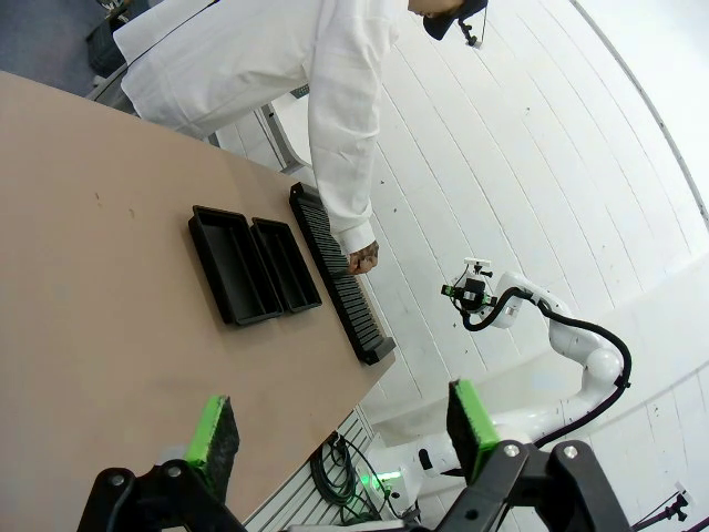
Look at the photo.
Estimate the extra distance from the camera to the rack at (338,286) compared with the trays at (256,267). Measure in metres.
0.30 m.
Who's closer to the camera, the point at (483,119) or the point at (19,192)?
The point at (19,192).
please estimate depth for the point at (617,26)
Measure in metres.
1.71 m.
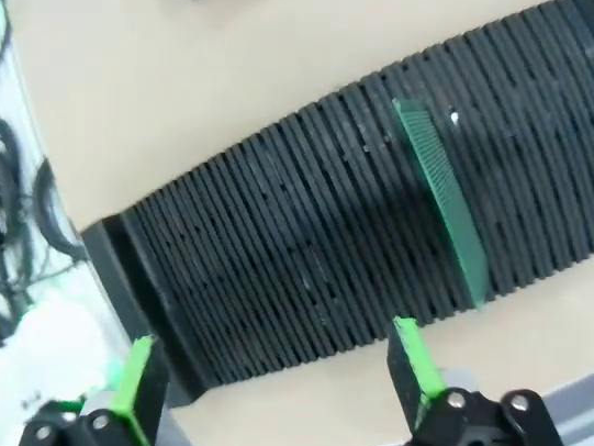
Who's closer to the camera, the rack at (305,257) or the upright board at (444,197)?
The upright board.
please estimate depth for the point at (369,367)
Measure in metres.
0.31 m.
